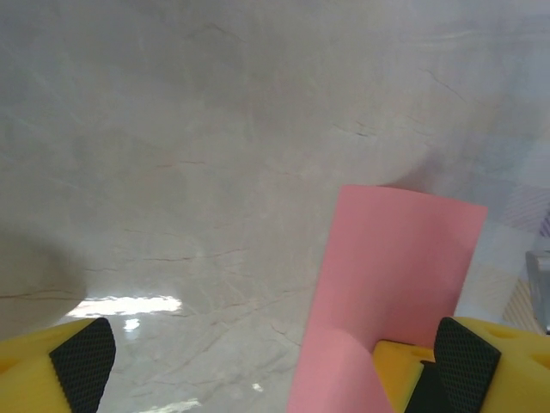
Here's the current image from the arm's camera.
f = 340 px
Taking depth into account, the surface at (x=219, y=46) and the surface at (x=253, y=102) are 0.022 meters apart.
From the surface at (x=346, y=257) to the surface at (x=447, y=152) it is 0.116 meters.
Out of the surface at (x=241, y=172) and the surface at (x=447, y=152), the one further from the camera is the surface at (x=447, y=152).
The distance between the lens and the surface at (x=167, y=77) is 0.097 meters.
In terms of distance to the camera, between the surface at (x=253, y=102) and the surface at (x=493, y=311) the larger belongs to the surface at (x=493, y=311).
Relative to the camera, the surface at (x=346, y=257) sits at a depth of 0.187 meters.
